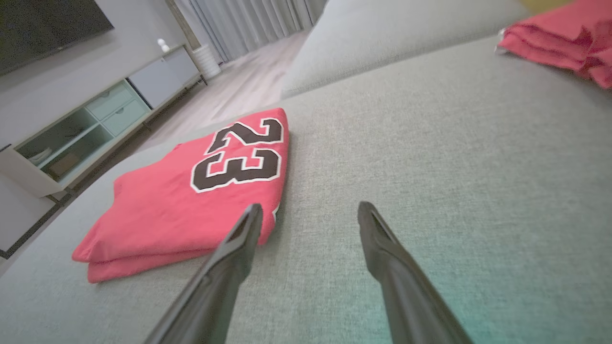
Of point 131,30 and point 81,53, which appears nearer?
point 81,53

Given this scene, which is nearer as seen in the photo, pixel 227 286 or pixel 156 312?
pixel 227 286

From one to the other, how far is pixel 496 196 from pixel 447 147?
5.0 cm

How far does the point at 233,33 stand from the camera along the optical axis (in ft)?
11.10

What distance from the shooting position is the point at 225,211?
17.3 cm

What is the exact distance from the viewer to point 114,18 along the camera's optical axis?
2206 mm

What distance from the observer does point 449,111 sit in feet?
0.64

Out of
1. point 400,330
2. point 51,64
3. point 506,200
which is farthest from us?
point 51,64

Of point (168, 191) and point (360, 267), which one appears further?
point (168, 191)

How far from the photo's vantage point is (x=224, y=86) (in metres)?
2.45

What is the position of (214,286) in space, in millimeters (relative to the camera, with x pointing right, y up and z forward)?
(-27, -28, 68)

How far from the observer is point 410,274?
0.07 meters

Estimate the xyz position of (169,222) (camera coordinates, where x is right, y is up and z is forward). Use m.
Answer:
(-0.111, -0.026, 0.188)

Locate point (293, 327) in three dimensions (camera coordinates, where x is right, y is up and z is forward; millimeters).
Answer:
(-7, -76, 130)

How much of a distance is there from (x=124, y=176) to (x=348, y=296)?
0.29 meters

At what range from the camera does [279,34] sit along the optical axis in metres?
3.29

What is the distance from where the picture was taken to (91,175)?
1701mm

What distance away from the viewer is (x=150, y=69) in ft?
7.06

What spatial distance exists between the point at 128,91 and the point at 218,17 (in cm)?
208.8

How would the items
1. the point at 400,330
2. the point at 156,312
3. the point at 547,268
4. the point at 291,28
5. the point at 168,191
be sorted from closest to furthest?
the point at 400,330, the point at 547,268, the point at 156,312, the point at 168,191, the point at 291,28

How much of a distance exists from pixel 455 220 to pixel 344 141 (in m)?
0.12

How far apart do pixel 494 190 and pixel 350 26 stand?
2.113 ft

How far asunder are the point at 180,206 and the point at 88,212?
0.966 feet
